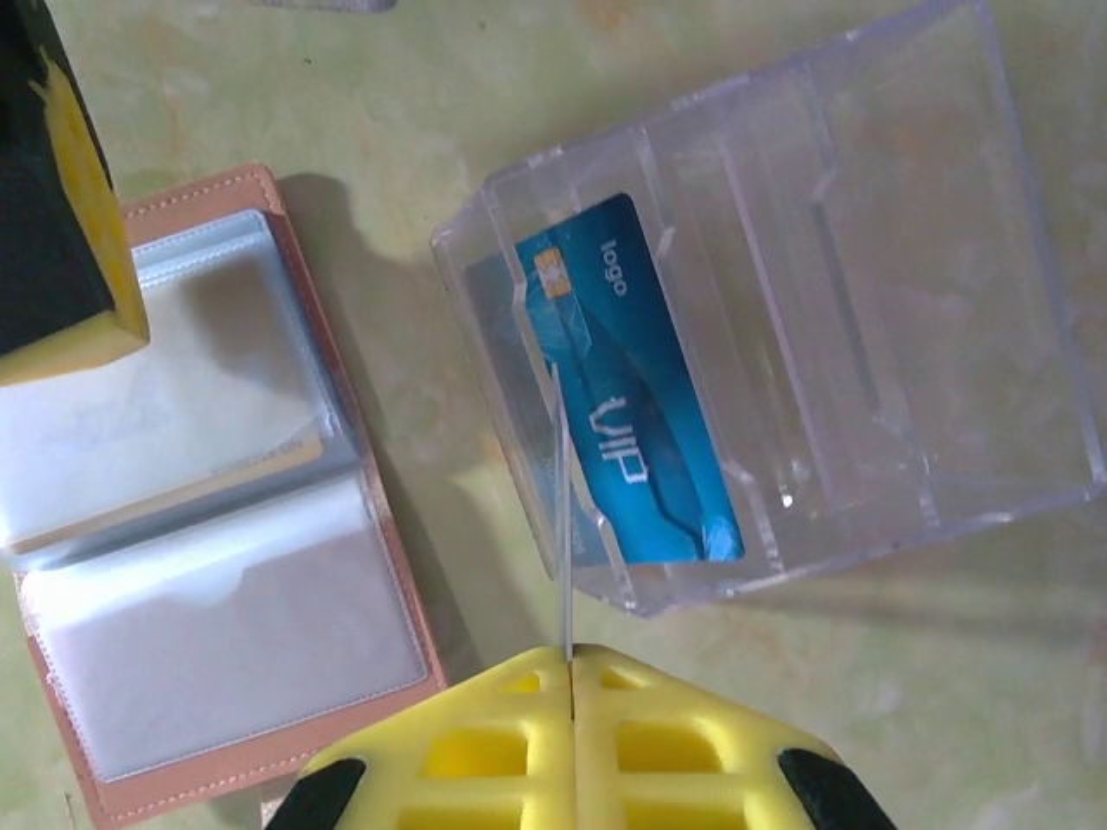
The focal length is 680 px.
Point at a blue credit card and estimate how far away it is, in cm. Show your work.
Position in the image: (597, 310)
Edge pixels: (568, 219), (679, 561)
Span in pixels = sqrt((679 - 568)^2 + (561 - 219)^2) = 360 px
True span ≈ 8.3 cm
Depth = focal length * true span / span in pixels = 680 * 8.3 / 360 = 15.7 cm
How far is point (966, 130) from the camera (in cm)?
19.0
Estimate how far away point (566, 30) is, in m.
0.182
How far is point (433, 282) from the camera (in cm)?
18.7
